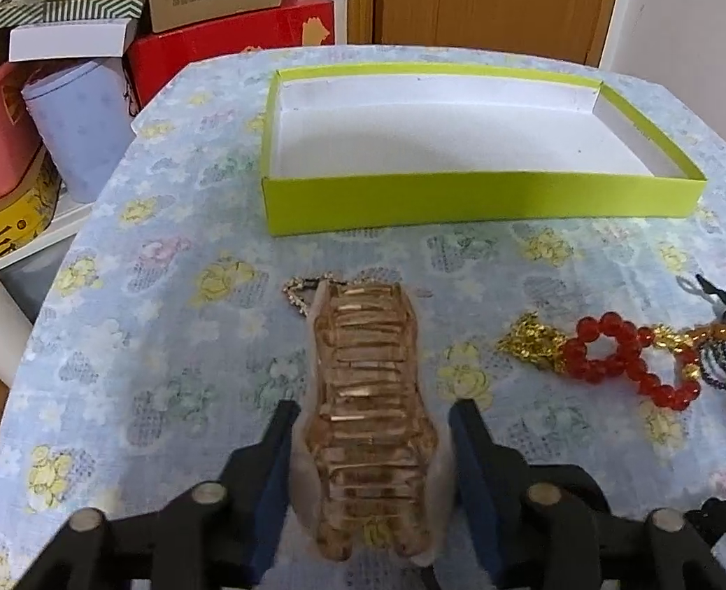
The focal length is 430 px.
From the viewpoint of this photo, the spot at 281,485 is 9.1 centimetres away.
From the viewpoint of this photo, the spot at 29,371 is 15.3 centimetres away.
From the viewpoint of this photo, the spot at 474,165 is 25.0 centimetres away.
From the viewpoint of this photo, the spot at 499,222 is 21.8 centimetres away.
